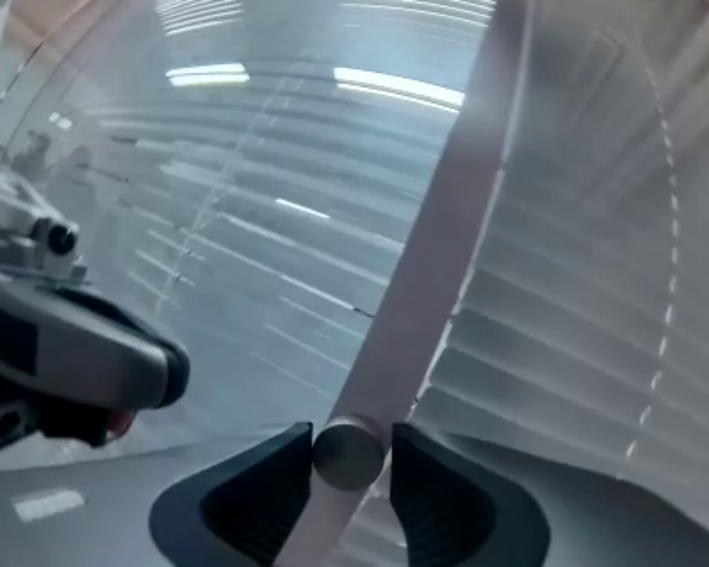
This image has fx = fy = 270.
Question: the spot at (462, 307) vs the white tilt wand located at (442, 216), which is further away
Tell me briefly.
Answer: That would be the spot at (462, 307).

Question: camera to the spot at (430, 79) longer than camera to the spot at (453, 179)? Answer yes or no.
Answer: Yes.

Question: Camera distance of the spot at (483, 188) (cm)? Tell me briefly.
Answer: Depth: 13.3 centimetres.

